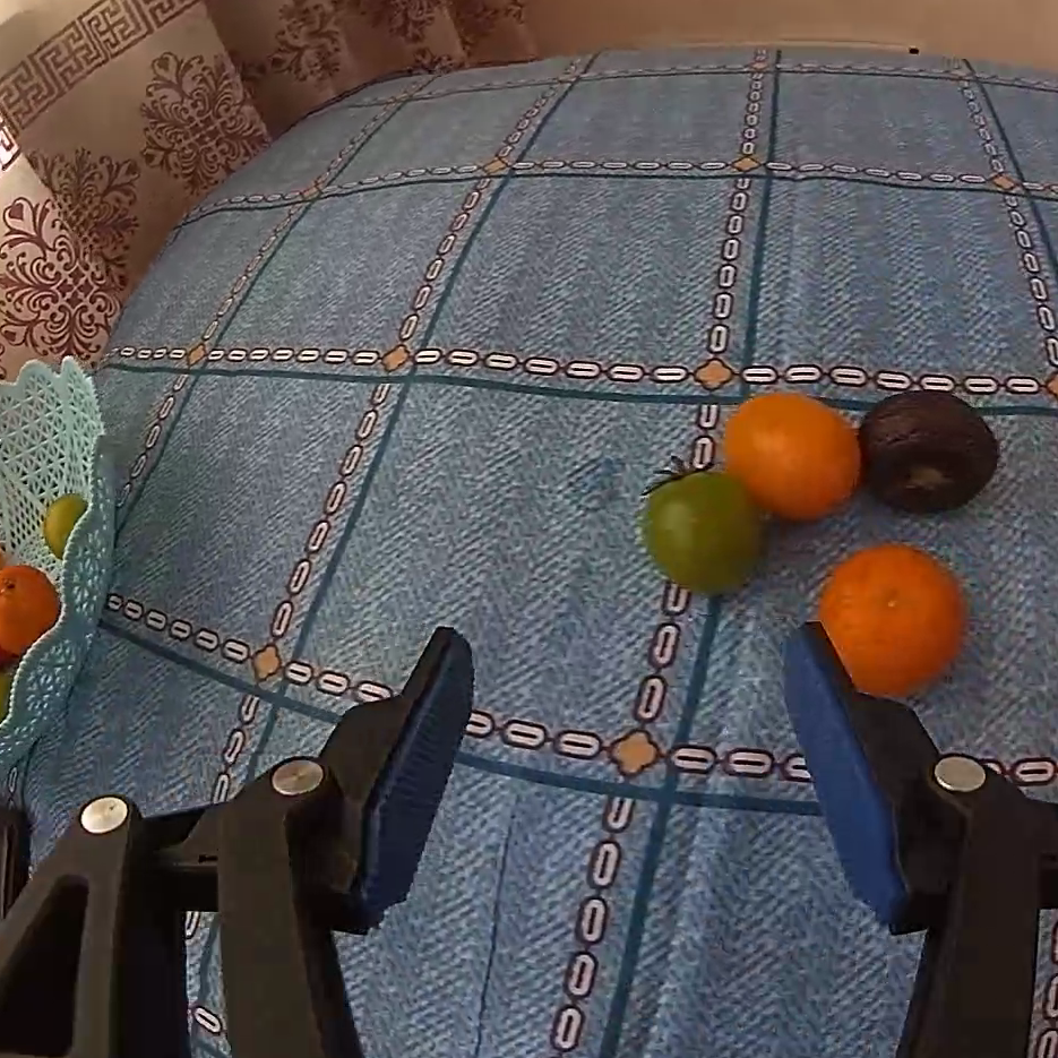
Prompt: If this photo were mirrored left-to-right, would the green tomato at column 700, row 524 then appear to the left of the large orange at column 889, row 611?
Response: No.

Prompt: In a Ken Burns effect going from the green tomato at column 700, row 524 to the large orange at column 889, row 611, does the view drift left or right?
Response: Right.

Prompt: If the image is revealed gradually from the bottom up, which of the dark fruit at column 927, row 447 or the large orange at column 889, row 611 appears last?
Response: The dark fruit.

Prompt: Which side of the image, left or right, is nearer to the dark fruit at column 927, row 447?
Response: Right.

